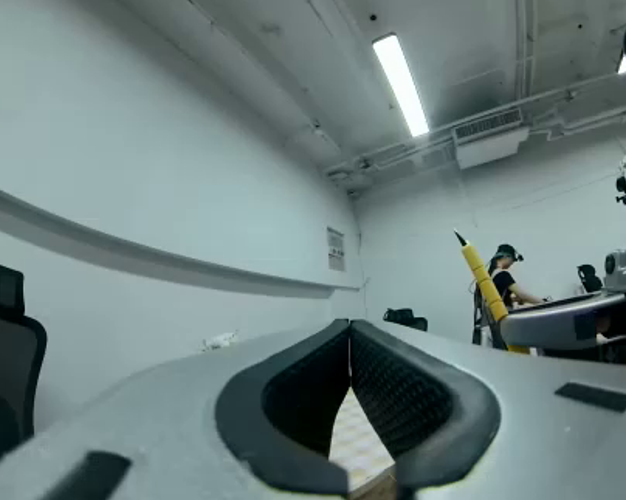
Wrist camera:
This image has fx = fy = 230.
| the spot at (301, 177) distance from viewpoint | 2.7 m |
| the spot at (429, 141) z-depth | 2.6 m |
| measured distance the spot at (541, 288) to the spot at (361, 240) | 2.5 m |
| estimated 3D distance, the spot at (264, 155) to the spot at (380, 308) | 2.5 m |
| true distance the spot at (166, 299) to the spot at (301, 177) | 1.9 m |
